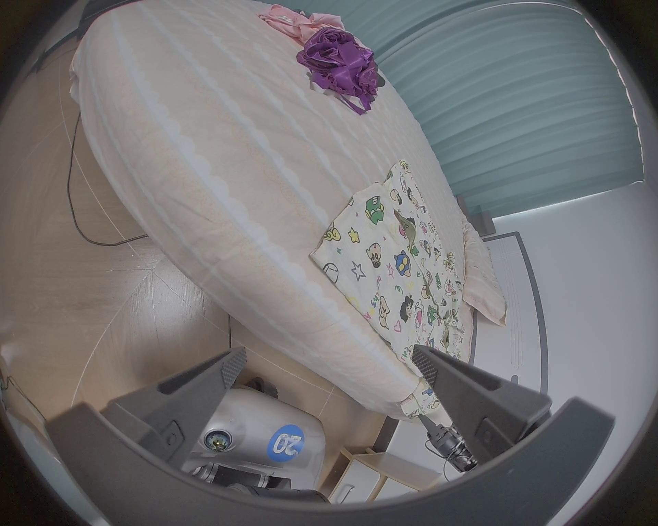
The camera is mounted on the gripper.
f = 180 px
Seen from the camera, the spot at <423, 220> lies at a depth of 46.1cm.
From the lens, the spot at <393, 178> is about 35.9cm away.
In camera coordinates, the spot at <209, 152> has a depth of 13.3cm.
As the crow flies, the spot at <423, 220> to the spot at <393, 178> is 17.5cm.
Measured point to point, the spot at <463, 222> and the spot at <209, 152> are 138.1cm apart.
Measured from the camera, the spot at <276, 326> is 20.7cm away.
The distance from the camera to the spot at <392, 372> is 26.8cm.
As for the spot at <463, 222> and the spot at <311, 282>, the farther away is the spot at <463, 222>.
